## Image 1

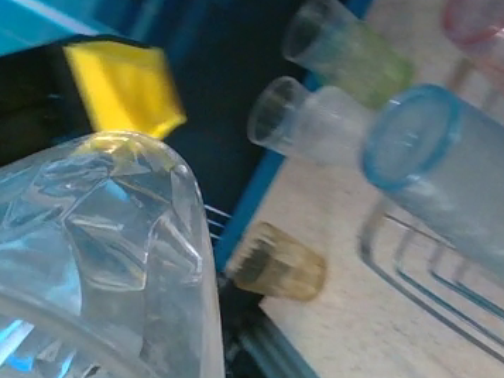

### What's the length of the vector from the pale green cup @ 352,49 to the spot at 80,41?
approximately 40.5 cm

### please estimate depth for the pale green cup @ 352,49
approximately 60.3 cm

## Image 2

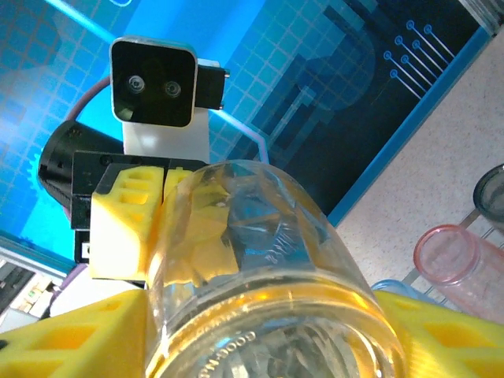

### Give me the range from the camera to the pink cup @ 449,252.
approximately 28.5 cm

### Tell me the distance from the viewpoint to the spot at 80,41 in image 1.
approximately 25.0 cm

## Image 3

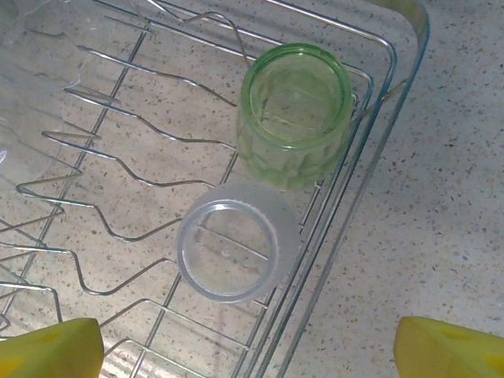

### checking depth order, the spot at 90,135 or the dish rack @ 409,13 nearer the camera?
the dish rack @ 409,13

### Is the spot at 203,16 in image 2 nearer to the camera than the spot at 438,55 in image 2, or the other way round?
the spot at 203,16 in image 2

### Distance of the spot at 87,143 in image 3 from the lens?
approximately 30.0 cm

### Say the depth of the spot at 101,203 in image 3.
approximately 29.0 cm

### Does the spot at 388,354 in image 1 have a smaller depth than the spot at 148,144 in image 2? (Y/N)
N

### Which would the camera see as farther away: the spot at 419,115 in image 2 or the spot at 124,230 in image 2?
the spot at 419,115 in image 2

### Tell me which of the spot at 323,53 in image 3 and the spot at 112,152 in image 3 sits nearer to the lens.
the spot at 323,53 in image 3

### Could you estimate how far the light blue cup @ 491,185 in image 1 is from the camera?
approximately 32.1 cm

